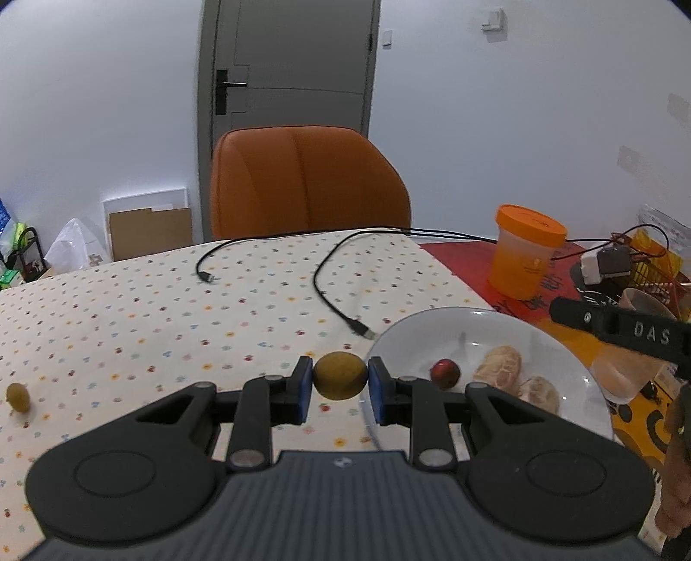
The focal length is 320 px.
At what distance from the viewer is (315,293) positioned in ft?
1.152

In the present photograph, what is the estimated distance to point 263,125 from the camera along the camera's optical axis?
54.59 inches

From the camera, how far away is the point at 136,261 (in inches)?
15.06

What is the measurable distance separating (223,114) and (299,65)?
43.7 centimetres

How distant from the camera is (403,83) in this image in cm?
122.4

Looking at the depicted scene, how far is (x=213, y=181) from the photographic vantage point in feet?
1.563

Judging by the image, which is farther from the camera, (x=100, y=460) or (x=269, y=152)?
(x=269, y=152)

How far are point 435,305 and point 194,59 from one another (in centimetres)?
152.0

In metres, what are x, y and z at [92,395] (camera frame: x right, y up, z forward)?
(-0.208, -0.090, 0.196)

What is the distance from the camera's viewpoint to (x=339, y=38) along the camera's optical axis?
1.261m

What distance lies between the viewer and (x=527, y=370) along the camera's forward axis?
0.820 ft

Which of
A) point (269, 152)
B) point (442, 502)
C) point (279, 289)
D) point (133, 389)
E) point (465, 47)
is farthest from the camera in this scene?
point (465, 47)

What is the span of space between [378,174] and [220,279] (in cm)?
46.6

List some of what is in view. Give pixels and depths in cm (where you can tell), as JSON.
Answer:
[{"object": "dotted tablecloth", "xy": [129, 311], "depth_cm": 29.3}, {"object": "red mat", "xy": [467, 263], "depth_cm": 46.0}, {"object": "orange chair", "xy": [309, 181], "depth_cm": 64.0}, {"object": "orange-lidded jar", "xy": [524, 255], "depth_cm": 35.2}, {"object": "small green-brown fruit", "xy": [17, 396]}, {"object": "round olive-brown kiwi", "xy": [339, 375], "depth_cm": 13.3}]

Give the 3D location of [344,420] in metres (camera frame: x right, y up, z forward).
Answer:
(0.002, -0.095, 0.218)

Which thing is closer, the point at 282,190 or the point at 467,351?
the point at 467,351

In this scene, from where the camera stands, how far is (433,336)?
0.267 m

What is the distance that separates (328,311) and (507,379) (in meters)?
0.183
